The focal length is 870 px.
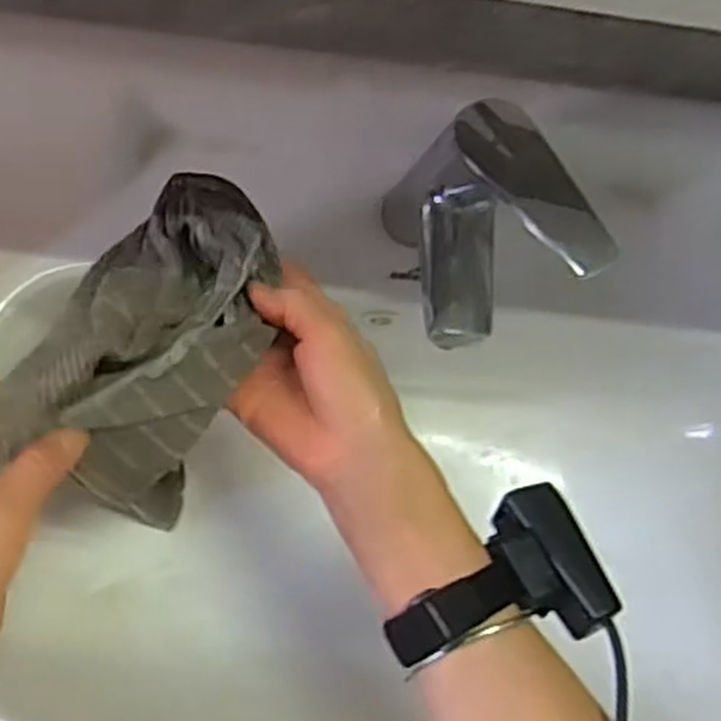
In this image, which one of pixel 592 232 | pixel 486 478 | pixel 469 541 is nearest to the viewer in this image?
pixel 469 541

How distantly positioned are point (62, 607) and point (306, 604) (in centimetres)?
18.3

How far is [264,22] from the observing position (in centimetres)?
51.3

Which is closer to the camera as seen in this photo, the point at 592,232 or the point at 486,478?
the point at 592,232

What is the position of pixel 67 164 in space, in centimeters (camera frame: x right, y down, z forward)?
(-19.0, -12.6, 54.2)

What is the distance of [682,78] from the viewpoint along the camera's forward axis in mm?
596

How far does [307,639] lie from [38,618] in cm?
19.6

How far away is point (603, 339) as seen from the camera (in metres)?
0.762

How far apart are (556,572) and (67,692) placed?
0.307 m

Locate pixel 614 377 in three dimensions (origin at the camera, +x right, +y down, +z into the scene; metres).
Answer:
(0.186, 0.016, 0.721)

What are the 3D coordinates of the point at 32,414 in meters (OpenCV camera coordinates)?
(-0.149, 0.024, 0.371)

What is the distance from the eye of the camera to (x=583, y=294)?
0.781 m

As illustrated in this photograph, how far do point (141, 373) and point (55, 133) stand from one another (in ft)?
0.728

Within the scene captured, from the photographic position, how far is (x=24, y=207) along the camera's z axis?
542 millimetres

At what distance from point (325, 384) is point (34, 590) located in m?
0.259

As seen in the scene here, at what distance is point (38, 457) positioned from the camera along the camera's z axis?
0.363 meters

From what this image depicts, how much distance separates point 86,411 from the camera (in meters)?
0.385

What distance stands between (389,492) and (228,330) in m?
0.112

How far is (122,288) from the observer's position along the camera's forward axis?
0.429m

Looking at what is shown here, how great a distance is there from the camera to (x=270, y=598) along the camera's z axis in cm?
63.2

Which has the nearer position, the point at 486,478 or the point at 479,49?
the point at 479,49

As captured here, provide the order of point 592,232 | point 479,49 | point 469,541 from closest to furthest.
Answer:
point 469,541 → point 592,232 → point 479,49
